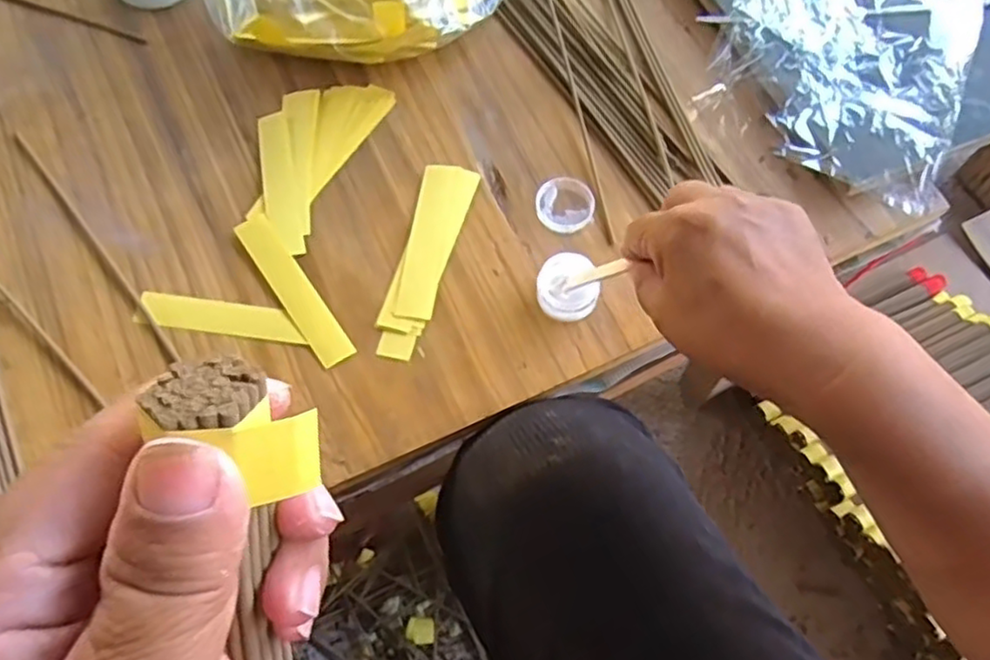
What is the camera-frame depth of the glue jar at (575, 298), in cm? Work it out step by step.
Edges: (568, 252), (568, 322)
Actual size across the line of sight ≈ 4.2 cm
Size in the image = 322 - 252 = 70 px
Focal length ≈ 680 px
Distance from the camera = focal length × actual size / size in the image = 680 × 4.2 / 70 = 40.8 cm
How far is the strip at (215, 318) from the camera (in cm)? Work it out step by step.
Edges: (147, 308), (296, 328)
Actual size across the line of sight ≈ 8.8 cm
Size in the image = √((296 - 147)² + (328 - 308)²) = 150 px
Distance from the camera = focal length × actual size / size in the image = 680 × 8.8 / 150 = 39.9 cm
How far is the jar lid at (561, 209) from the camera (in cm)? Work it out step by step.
Edges: (534, 205), (596, 205)
Actual size across the line of sight ≈ 4.0 cm
Size in the image = 596 - 534 = 62 px
Distance from the camera = focal length × actual size / size in the image = 680 × 4.0 / 62 = 43.9 cm
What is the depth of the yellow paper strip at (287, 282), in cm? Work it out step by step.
Edges: (246, 220), (342, 362)
Actual size across the line of sight ≈ 10.2 cm
Size in the image = √((342 - 246)² + (362 - 220)²) = 171 px
Distance from the camera = focal length × actual size / size in the image = 680 × 10.2 / 171 = 40.6 cm
